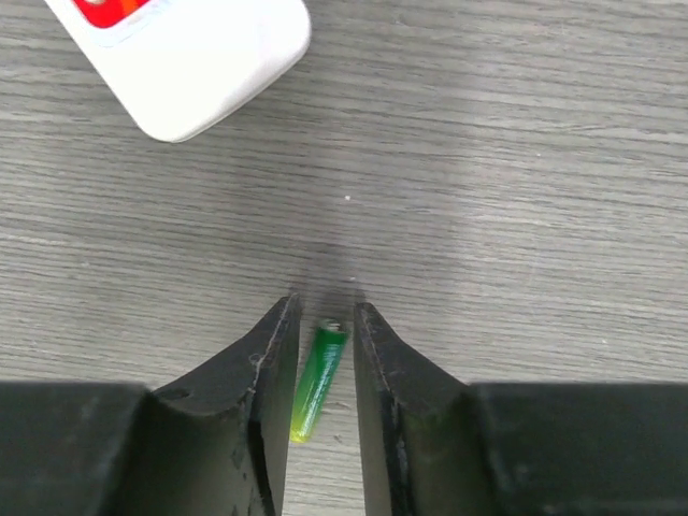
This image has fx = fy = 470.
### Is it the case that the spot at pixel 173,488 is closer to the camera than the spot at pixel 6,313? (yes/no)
yes

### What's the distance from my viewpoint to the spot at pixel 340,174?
It's roughly 5.5 inches from the lens.

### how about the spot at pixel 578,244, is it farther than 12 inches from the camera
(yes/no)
no

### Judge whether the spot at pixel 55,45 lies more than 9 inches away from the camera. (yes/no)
no

